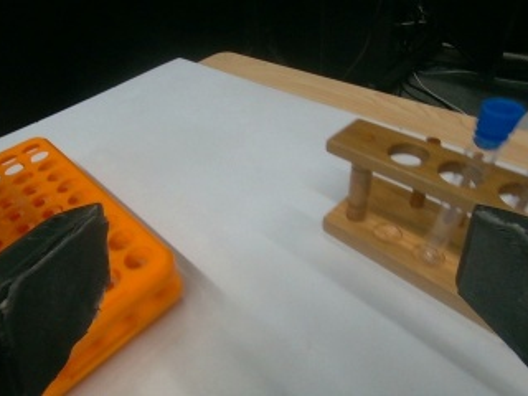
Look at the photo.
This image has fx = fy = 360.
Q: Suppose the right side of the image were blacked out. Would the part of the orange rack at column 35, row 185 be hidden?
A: no
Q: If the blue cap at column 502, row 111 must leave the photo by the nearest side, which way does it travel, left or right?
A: right
